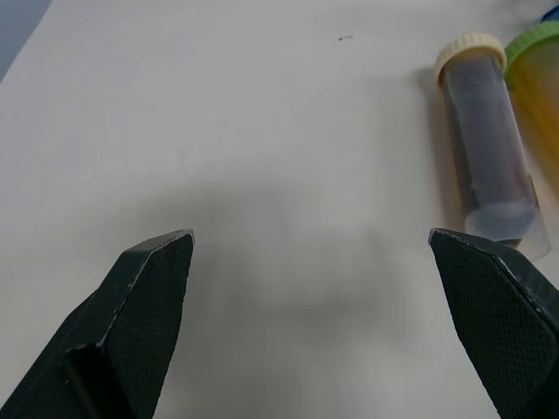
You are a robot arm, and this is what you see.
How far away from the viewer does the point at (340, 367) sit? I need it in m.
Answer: About 0.125 m.
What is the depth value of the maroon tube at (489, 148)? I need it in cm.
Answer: About 15.0 cm.
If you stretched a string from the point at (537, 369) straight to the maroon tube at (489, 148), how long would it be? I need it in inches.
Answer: About 4.5 in.
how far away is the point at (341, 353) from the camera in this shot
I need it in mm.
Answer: About 129 mm.
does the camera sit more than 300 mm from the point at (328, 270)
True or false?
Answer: False.
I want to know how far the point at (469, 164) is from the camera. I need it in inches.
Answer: About 6.0 in.
